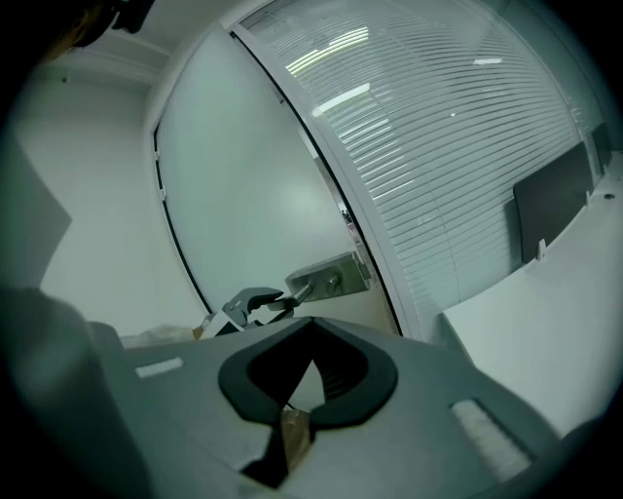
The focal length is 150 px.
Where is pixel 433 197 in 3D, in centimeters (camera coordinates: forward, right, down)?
(29.2, 29.8, -12.1)

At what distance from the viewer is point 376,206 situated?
33.5 centimetres

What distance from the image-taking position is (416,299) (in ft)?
1.170

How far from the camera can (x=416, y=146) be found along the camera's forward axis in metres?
0.276

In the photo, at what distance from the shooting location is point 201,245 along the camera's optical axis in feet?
1.915

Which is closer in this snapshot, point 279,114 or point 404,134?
point 404,134

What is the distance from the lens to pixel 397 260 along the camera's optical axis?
1.090 feet

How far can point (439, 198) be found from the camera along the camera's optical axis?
288 millimetres

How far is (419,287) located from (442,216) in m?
0.199

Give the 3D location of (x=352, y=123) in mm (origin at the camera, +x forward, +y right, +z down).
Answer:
(306, 103, -316)

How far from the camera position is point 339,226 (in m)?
0.383

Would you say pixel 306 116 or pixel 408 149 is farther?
pixel 306 116

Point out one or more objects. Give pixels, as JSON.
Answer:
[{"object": "lock plate", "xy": [326, 278]}]

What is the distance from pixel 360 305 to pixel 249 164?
1.863 feet

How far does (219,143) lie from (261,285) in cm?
56.2

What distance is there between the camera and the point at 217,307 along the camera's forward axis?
65.1 centimetres

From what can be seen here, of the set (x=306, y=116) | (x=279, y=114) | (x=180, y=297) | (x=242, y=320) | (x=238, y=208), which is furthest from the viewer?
(x=180, y=297)

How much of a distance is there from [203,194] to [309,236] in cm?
48.9
